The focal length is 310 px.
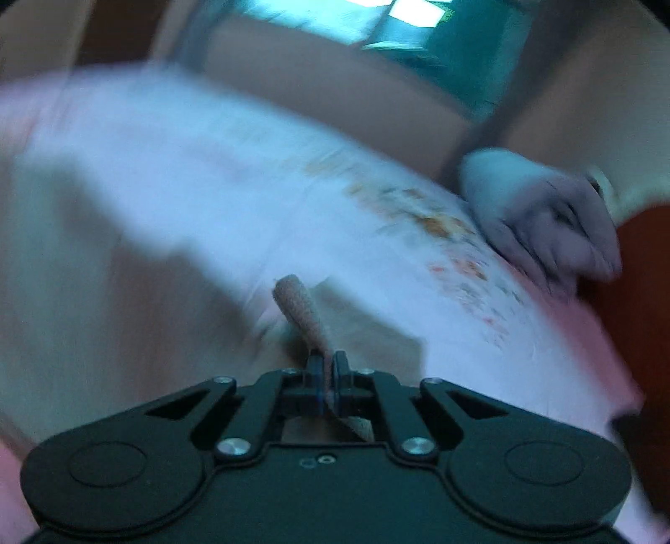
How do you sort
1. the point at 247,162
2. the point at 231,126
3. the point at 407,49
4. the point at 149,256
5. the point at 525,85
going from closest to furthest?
the point at 149,256 → the point at 247,162 → the point at 231,126 → the point at 525,85 → the point at 407,49

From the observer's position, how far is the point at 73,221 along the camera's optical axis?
209 millimetres

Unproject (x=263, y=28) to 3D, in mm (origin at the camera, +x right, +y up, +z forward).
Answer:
(-376, 1426, 1251)

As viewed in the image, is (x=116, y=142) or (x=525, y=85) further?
(x=525, y=85)

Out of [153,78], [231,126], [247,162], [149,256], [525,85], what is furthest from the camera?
[525,85]

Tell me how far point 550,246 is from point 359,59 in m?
1.334

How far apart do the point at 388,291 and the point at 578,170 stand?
155.1cm

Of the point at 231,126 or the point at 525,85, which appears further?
the point at 525,85

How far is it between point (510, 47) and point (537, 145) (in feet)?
2.012

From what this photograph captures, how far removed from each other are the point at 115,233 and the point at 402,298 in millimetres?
309

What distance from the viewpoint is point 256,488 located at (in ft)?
0.153

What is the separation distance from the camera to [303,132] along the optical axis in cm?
84.3

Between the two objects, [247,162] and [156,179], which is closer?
[156,179]

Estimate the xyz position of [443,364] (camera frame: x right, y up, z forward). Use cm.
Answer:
(11.4, -7.8, 29.7)

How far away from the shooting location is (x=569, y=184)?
2.004 feet

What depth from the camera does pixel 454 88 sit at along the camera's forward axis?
1449 millimetres

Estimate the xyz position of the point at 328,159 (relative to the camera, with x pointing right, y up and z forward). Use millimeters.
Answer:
(-6, 297, 684)

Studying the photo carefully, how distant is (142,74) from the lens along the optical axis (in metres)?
0.793

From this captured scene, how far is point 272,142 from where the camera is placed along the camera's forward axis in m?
0.621

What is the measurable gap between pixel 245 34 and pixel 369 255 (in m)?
1.706

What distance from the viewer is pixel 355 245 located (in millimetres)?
405

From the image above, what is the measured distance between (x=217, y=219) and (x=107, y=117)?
0.413 metres

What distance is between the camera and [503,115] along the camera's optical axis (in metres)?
1.315
